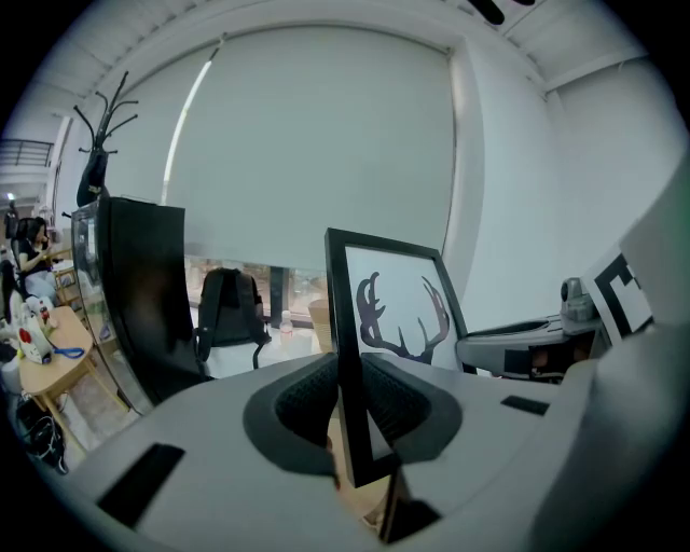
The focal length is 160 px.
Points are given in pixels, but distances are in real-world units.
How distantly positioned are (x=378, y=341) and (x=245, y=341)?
826mm

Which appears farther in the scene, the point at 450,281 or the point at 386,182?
the point at 386,182

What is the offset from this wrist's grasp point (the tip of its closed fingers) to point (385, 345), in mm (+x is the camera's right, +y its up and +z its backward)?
(24, -4, -17)

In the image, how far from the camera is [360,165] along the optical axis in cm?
69.4

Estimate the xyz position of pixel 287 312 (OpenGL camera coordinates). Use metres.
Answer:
(-0.295, -0.176, -0.765)

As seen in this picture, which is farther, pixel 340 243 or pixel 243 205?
pixel 243 205

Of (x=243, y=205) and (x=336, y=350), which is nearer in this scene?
(x=336, y=350)

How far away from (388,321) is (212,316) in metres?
0.843

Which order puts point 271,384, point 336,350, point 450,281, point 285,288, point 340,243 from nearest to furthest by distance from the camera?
point 271,384, point 336,350, point 340,243, point 450,281, point 285,288

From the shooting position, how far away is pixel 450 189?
75.0 cm

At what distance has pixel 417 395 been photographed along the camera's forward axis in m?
0.059

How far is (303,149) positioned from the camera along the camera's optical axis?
2.133 feet

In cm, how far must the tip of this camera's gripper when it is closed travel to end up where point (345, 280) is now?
5.6

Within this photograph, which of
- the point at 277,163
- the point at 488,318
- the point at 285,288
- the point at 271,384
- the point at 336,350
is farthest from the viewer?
the point at 285,288

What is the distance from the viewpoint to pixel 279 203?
70.6 centimetres

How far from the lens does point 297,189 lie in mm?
697

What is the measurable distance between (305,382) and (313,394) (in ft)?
0.041

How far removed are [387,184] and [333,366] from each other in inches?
32.87

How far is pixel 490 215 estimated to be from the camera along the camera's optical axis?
57.4 centimetres

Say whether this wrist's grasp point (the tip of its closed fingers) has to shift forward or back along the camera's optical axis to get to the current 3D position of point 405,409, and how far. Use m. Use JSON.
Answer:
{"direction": "back", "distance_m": 0.046}

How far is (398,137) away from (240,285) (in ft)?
3.649

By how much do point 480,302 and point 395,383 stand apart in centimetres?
80.0

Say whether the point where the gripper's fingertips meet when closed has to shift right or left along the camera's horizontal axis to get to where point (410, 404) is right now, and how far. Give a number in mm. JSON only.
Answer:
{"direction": "right", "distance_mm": 21}

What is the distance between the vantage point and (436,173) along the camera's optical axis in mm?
724

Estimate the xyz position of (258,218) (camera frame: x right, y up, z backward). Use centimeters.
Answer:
(-43.5, 28.5, -71.2)

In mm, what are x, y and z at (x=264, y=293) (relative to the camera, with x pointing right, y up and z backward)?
(-490, -103, -902)

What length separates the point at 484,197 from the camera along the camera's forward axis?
0.586 meters
